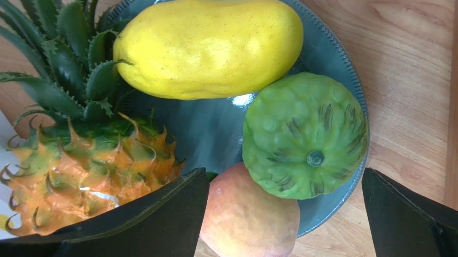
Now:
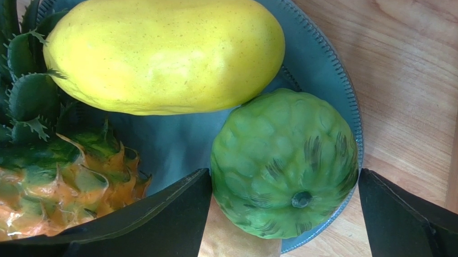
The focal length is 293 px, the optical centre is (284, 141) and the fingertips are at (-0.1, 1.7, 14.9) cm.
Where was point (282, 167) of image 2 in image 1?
[300, 124]
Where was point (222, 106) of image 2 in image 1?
[253, 84]
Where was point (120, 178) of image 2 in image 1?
[162, 155]
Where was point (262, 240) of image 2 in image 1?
[284, 204]
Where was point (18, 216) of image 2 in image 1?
[88, 175]
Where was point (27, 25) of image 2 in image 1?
[100, 30]
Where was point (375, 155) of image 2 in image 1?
[379, 143]
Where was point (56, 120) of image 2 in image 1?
[114, 105]
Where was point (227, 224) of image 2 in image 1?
[256, 188]
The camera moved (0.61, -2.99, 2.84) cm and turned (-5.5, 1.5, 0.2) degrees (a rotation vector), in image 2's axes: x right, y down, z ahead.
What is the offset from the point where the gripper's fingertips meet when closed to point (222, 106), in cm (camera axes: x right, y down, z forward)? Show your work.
Match in image 1: (253, 84)
Lens distortion: small
Without the rotation = (253, 84) rotated by (5.5, -1.5, -0.2) degrees = (244, 54)
Disparity in y = 54 - 106 = -52 px
Pixels from centre = 54 - 141 = -87 px
Depth = (focal length * move down - pixels from centre * move ahead) / disparity = (293 * (-2.99) - (-87) * 2.84) / (-52) = (-876.07 - (-247.08)) / (-52) = -628.99 / (-52) = 12.1 cm
Right of the camera = (x - centre x) * depth / focal length = (222 - 284) * 12.1 / 293 = -2.6 cm
Down from the camera = (y - centre y) * depth / focal length = (106 - 141) * 12.1 / 293 = -1.4 cm
From the fingertips = (right, down, depth) - fingertips = (-2.6, -1.4, 12.1) - (-0.1, 1.7, 14.9) = (-2.5, -3.1, -2.8) cm
Between the fingers? no
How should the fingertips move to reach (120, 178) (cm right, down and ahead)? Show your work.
Match in image 1: (162, 155)
Lens distortion: small
Without the rotation = (162, 155) rotated by (5.5, -1.5, -0.2) degrees = (153, 127)
Disparity in y = 127 - 178 = -51 px
Pixels from centre = 127 - 141 = -14 px
Depth = (focal length * move down - pixels from centre * move ahead) / disparity = (293 * (-2.99) - (-14) * 2.84) / (-51) = (-876.07 - (-39.76)) / (-51) = -836.31 / (-51) = 16.4 cm
Right of the camera = (x - centre x) * depth / focal length = (120 - 284) * 16.4 / 293 = -9.2 cm
Down from the camera = (y - centre y) * depth / focal length = (178 - 141) * 16.4 / 293 = 2.1 cm
From the fingertips = (right, down, depth) - fingertips = (-9.2, 2.1, 16.4) - (-0.1, 1.7, 14.9) = (-9.1, 0.4, 1.5) cm
Between the fingers? no
